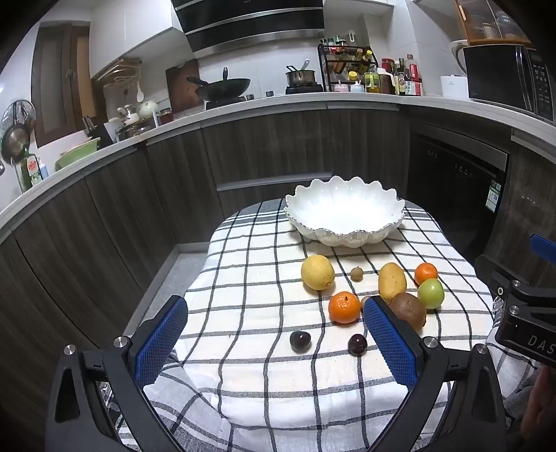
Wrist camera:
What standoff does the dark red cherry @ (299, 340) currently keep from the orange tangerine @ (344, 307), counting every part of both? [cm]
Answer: 4 cm
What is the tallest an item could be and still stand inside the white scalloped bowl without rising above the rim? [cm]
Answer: 6 cm
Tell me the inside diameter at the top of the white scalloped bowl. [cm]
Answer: 27 cm
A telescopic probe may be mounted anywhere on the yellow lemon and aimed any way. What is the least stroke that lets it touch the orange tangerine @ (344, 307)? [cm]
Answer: 3 cm
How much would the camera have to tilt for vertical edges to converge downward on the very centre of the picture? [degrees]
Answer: 60 deg
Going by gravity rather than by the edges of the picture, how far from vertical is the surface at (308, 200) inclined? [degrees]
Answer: 42 deg
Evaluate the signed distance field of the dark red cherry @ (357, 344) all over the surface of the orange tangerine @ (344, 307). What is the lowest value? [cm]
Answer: 3 cm
